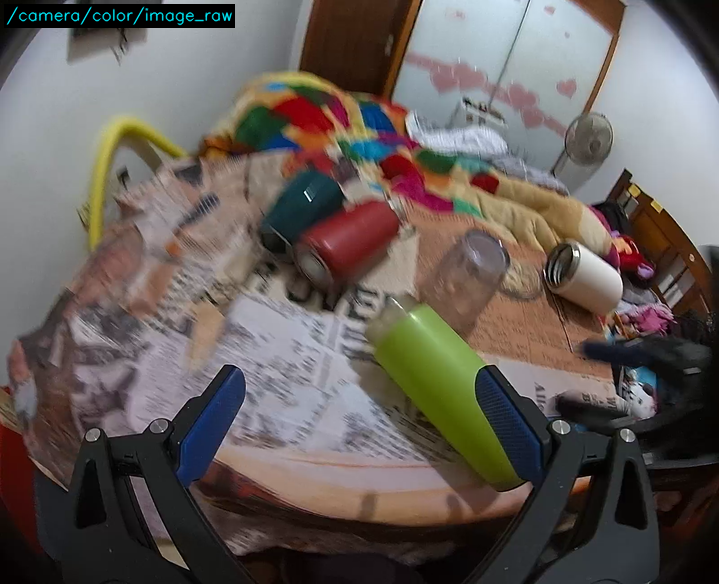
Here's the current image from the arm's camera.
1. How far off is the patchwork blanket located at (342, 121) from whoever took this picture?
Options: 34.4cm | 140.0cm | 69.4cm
69.4cm
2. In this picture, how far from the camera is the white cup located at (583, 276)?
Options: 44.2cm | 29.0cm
29.0cm
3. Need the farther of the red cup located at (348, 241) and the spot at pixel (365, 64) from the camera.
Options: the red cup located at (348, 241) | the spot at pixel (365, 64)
the spot at pixel (365, 64)
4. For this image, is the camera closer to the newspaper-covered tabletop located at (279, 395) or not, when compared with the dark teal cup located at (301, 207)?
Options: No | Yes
Yes
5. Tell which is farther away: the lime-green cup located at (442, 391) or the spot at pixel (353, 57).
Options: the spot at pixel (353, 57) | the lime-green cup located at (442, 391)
the spot at pixel (353, 57)
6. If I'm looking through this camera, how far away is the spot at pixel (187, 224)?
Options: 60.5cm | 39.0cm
39.0cm
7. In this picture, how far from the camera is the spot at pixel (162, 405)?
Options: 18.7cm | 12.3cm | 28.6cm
18.7cm
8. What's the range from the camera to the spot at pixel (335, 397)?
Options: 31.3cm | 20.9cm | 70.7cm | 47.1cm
20.9cm
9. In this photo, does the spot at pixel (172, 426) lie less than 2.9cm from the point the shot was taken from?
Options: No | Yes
No
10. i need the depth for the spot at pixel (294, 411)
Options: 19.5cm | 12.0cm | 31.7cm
19.5cm
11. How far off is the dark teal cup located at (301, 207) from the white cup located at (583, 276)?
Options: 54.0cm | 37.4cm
37.4cm
